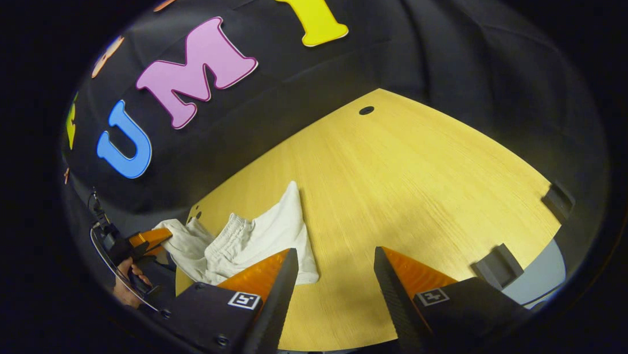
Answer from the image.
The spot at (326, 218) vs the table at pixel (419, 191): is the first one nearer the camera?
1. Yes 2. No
2. No
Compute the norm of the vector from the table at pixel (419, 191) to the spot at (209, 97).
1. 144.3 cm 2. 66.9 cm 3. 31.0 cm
2. 66.9 cm
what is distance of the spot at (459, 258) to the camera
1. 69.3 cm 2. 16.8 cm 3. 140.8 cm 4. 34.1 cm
2. 16.8 cm
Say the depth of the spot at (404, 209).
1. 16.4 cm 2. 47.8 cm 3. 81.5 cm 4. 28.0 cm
4. 28.0 cm
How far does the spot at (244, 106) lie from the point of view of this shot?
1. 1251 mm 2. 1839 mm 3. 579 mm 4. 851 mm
3. 579 mm
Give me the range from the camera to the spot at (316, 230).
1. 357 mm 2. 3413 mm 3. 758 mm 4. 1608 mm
1. 357 mm
